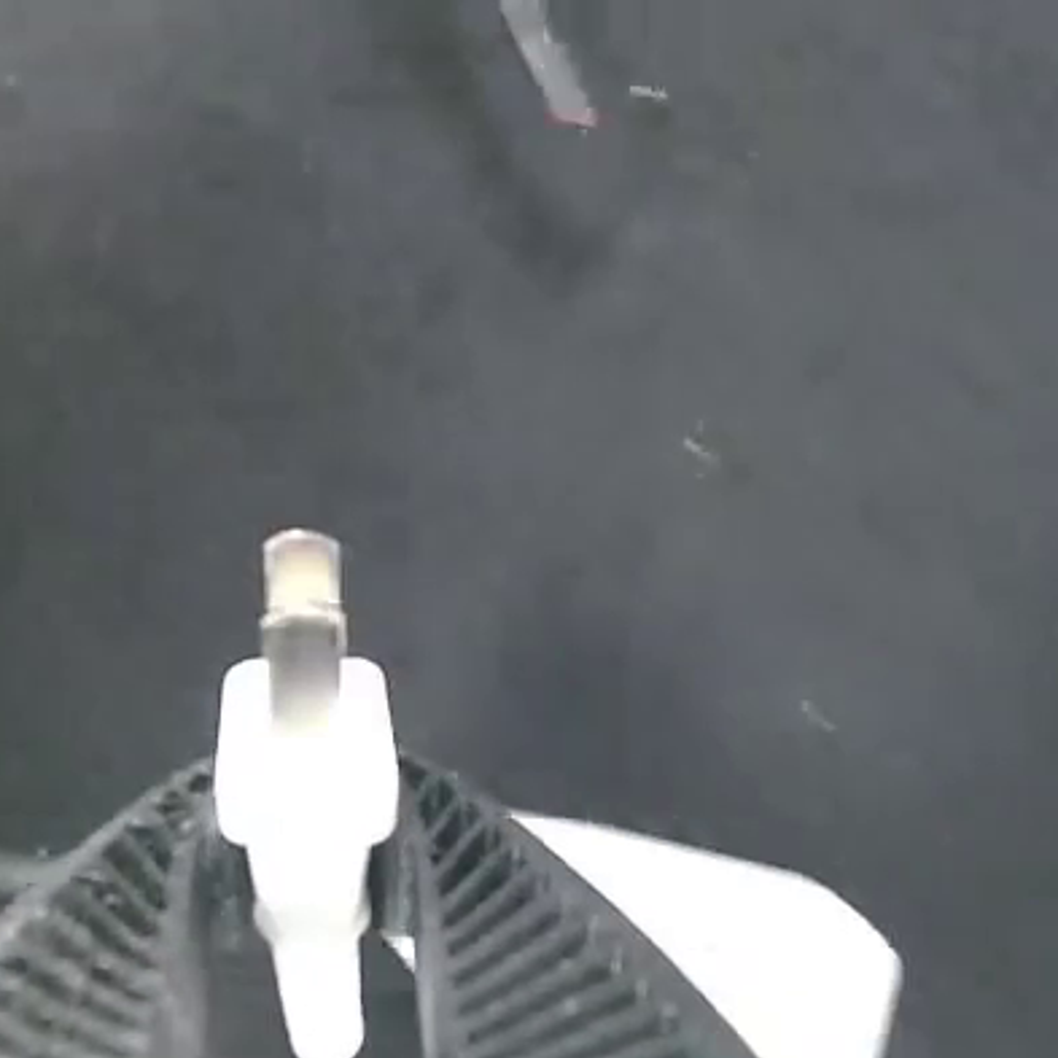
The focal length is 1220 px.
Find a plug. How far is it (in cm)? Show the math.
Pixel: (302, 722)
Endpoints: (216, 799), (397, 799)
Size in pixels = 397 - 216 = 181 px
Physical size ≈ 1.8 cm
Distance from the camera = focal length × physical size / size in pixels = 1220 × 1.8 / 181 = 12.1 cm
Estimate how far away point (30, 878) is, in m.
0.162
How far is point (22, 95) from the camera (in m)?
0.160
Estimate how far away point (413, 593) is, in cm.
16.1
